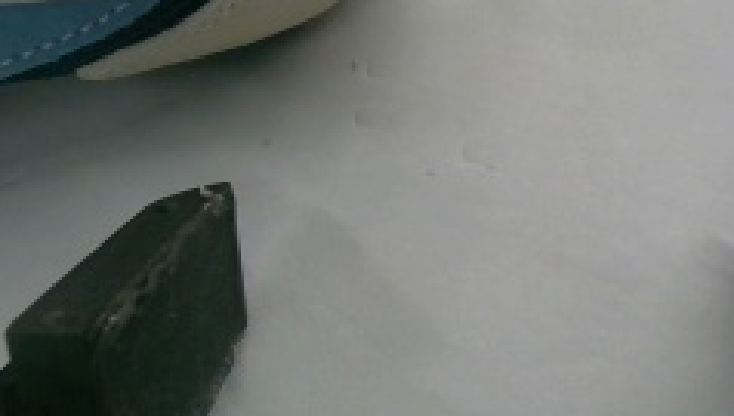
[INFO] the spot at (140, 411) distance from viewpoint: 0.07 m
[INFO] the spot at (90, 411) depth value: 0.07 m
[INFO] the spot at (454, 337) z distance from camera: 0.10 m
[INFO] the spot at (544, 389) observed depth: 0.10 m
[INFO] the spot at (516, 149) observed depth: 0.11 m
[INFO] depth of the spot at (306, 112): 0.12 m
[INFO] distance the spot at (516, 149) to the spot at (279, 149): 0.04 m
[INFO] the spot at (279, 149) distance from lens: 0.12 m
